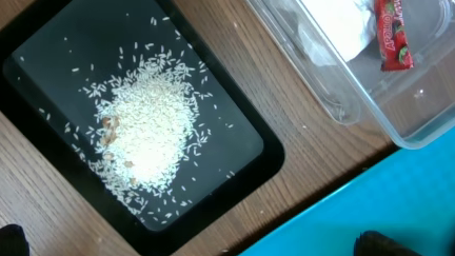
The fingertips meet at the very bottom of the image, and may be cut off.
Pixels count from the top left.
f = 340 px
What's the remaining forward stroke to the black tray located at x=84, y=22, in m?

The black tray located at x=84, y=22: 0.279 meters.

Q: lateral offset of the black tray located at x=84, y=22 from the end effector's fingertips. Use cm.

10.8 centimeters left to line up with the black tray located at x=84, y=22.

